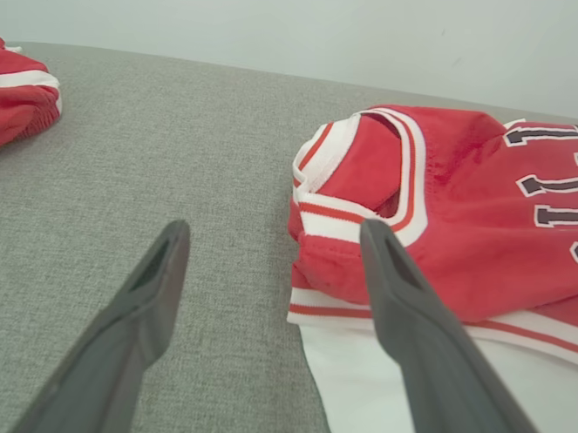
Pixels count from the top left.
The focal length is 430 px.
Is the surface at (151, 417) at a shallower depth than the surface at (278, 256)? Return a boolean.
true
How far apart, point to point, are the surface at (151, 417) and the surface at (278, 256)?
0.095 meters
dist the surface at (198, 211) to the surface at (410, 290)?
0.165 meters
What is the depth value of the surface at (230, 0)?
0.558 meters
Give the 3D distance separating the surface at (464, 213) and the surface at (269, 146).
0.133 meters
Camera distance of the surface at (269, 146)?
0.292 meters
